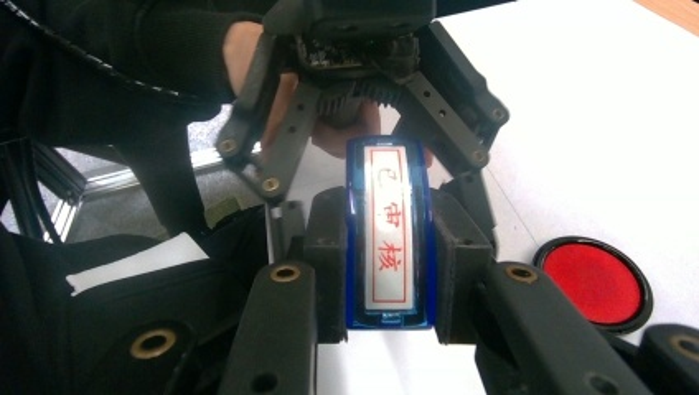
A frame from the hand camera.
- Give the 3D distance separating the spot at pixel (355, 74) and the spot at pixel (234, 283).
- 21.8 centimeters
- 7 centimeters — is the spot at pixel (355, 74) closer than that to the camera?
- No
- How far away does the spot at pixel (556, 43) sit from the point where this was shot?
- 42.0 centimeters
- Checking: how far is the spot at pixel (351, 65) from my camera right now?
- 14.4 centimeters
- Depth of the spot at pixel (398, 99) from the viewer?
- 15.7 centimeters
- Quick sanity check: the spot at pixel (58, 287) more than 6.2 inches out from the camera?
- Yes
